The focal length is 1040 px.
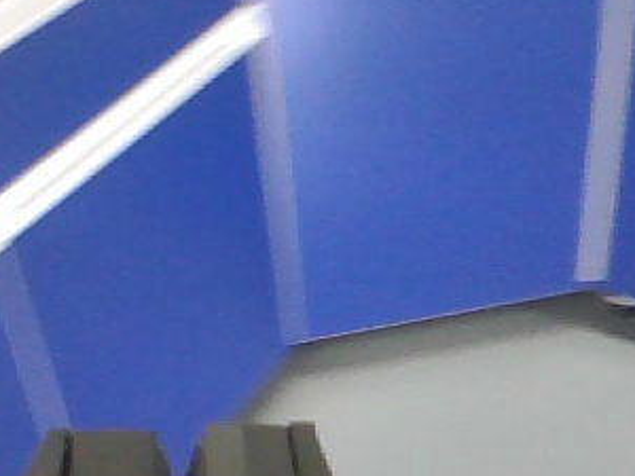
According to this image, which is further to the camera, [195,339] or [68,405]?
[195,339]

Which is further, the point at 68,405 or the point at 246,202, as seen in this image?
the point at 246,202

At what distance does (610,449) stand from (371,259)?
328 millimetres

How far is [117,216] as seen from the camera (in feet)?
2.910

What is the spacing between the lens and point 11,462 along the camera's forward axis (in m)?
0.843

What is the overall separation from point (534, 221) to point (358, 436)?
32.7 centimetres

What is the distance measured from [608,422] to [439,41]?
47.4 cm

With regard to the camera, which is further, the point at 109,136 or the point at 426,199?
the point at 426,199

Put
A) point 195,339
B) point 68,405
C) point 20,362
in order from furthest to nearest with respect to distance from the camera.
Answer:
point 195,339, point 68,405, point 20,362

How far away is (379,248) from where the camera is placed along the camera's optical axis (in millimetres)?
1223

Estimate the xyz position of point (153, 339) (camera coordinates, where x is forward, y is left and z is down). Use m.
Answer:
(0.982, 0.154, 0.097)

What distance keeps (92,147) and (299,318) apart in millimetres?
461

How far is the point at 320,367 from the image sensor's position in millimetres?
1321

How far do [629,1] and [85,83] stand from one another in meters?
0.600

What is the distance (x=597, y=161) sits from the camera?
4.094 feet

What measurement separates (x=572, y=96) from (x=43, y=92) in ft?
2.090

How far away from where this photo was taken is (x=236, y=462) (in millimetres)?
107

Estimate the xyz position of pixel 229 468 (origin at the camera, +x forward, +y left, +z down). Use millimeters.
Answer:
(106, 9, 23)

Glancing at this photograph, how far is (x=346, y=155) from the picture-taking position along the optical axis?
113.1 cm

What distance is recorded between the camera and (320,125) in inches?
43.27

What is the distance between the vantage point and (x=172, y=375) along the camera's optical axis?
40.33 inches

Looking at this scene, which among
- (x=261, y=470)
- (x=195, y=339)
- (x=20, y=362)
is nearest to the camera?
(x=261, y=470)

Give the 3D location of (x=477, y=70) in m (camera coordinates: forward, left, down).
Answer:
(1.128, -0.165, -0.175)
